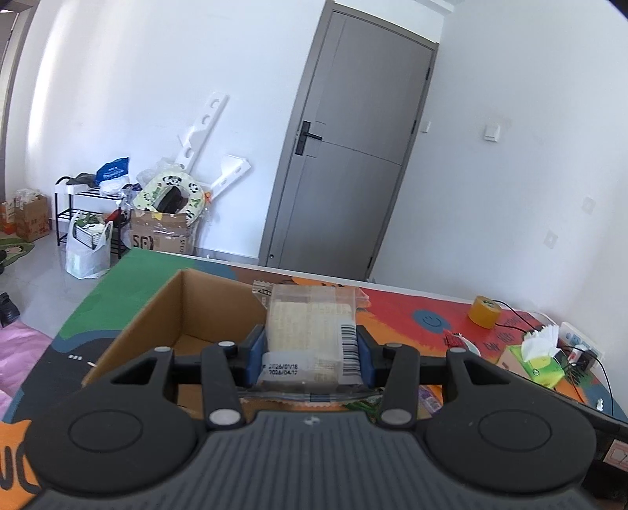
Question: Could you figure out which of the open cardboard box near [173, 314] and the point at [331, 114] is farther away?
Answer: The point at [331, 114] is more distant.

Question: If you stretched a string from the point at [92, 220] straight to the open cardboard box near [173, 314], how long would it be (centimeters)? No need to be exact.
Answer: Looks like 166 cm.

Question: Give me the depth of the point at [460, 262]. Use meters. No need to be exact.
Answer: Approximately 1.28 m.

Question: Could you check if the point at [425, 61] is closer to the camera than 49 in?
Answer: no

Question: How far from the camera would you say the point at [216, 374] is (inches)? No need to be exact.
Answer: It's 3 in away.

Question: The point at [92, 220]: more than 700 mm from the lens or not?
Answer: yes

